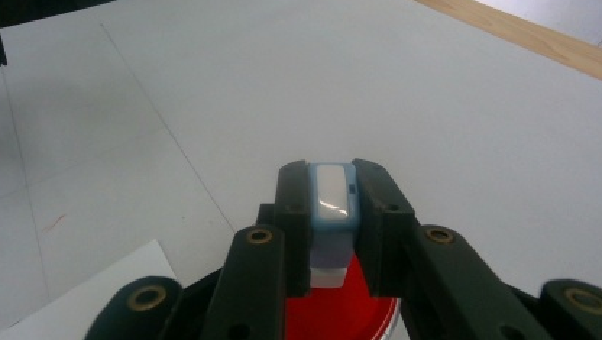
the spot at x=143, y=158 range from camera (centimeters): 21
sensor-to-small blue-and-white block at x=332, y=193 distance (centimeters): 9
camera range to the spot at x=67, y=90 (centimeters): 26
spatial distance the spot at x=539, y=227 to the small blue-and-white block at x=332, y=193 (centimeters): 15
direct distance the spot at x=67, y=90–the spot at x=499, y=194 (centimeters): 33
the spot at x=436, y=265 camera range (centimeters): 6
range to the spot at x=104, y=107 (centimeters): 25
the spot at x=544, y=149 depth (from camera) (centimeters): 20
